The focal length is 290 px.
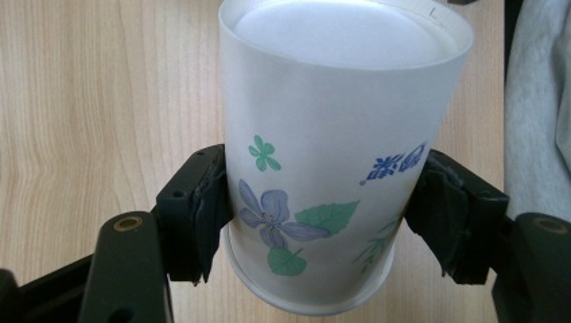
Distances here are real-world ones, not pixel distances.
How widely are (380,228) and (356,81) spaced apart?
4.6 cm

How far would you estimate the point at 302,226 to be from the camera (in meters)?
0.076

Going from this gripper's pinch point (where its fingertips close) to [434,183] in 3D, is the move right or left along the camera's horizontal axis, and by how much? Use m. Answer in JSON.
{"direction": "right", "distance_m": 0.032}

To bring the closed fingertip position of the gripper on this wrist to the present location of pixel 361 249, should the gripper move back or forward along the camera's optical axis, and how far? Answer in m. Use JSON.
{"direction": "back", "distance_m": 0.028}

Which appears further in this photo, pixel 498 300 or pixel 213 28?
pixel 213 28

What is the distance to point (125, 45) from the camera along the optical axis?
0.187m

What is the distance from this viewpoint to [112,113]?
0.187 meters

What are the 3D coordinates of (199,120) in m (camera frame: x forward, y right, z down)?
(0.188, -0.055, -0.027)

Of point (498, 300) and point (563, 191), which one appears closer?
point (498, 300)

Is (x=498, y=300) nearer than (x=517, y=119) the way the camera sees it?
Yes

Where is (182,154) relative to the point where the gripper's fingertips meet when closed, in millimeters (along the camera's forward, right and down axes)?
(76, -76, -7)

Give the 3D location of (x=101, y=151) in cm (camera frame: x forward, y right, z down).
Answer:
(18.7, -11.8, -0.7)

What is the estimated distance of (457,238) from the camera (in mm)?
73

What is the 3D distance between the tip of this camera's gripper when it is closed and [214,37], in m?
0.126

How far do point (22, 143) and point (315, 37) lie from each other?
8.39 inches

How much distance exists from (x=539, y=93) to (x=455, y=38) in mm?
177

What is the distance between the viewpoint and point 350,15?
7.1 centimetres

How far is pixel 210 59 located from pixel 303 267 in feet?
0.496

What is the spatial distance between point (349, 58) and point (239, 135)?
31 millimetres

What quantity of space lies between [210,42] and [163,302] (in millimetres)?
174

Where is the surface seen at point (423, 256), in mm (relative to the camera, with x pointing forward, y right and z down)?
(191, 90, 62)

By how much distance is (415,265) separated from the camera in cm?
19.1

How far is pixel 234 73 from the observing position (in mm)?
63

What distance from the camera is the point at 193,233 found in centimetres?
7.3

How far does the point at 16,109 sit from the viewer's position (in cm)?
18.6
